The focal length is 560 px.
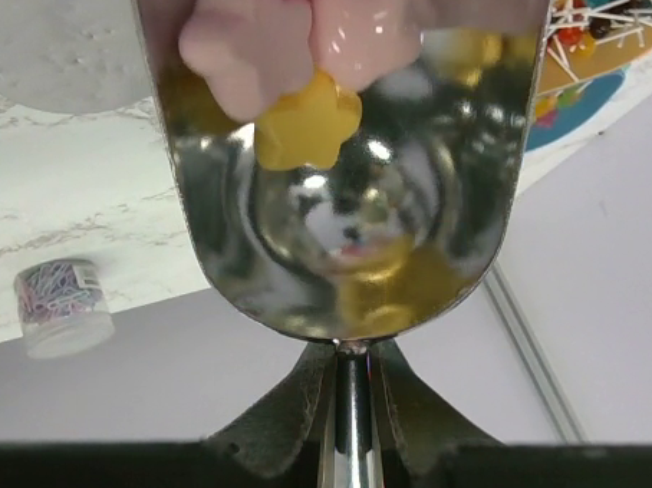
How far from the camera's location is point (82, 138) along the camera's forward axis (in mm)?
297

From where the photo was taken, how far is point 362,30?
9.8cm

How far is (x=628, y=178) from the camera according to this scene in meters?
0.65

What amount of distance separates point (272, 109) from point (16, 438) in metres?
0.57

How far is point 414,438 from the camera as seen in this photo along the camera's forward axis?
0.07 meters

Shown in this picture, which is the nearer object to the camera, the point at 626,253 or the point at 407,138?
the point at 407,138

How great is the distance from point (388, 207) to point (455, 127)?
0.02 metres

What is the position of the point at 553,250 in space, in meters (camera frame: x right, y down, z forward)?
(0.318, 0.009, 0.764)

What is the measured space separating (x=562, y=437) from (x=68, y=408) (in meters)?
0.64

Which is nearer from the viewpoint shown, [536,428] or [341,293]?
[341,293]

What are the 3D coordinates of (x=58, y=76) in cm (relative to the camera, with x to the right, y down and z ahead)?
(-10.8, -6.8, 23.6)

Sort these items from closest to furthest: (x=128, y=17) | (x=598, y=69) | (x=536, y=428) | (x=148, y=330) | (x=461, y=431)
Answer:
(x=461, y=431)
(x=128, y=17)
(x=598, y=69)
(x=148, y=330)
(x=536, y=428)

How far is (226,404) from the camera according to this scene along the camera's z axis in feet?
2.07

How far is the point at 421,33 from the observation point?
0.332 feet

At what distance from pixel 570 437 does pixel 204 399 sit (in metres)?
0.51

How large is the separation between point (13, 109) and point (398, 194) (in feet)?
0.72

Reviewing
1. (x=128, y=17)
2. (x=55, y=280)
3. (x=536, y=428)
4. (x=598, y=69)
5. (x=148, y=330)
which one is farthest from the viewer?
(x=536, y=428)

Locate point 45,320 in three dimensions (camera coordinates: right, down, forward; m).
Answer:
(-0.194, 0.053, 0.398)

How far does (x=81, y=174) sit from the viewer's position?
32.7cm

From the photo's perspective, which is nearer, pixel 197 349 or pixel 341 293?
pixel 341 293

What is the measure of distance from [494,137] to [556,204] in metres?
0.70

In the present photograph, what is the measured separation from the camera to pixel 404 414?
0.08m

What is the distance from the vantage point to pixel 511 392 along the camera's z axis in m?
0.79
